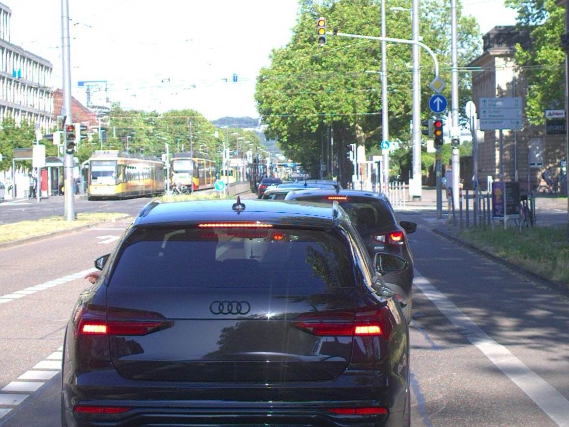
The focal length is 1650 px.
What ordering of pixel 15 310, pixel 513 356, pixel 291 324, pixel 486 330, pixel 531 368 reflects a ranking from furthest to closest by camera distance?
1. pixel 15 310
2. pixel 486 330
3. pixel 513 356
4. pixel 531 368
5. pixel 291 324

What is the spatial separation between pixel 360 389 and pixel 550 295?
15359 mm

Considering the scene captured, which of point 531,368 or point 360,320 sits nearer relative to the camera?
point 360,320

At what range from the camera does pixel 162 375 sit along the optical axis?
26.8ft

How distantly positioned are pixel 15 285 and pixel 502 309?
7.23m

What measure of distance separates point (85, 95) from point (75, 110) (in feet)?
3.35

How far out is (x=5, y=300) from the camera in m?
20.7

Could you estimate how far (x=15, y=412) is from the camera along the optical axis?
36.9 feet

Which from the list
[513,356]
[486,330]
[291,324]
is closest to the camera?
[291,324]

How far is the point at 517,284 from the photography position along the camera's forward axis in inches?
988

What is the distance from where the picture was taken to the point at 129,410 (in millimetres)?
8226

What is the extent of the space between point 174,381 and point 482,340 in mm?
8826

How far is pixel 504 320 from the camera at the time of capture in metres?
18.9

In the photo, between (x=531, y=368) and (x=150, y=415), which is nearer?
(x=150, y=415)

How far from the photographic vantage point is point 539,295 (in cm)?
2324

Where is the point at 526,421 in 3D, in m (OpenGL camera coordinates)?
(1.59, -1.36, -10.85)

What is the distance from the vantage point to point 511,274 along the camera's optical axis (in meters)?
27.7

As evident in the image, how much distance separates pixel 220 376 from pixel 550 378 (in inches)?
221

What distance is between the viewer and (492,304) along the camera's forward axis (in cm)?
2128

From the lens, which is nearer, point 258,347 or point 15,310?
point 258,347

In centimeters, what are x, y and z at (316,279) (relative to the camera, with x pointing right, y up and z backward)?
(16, -33, -826)

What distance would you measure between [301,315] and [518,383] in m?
5.09

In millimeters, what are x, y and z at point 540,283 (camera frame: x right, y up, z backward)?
(3916, -1071, -25224)
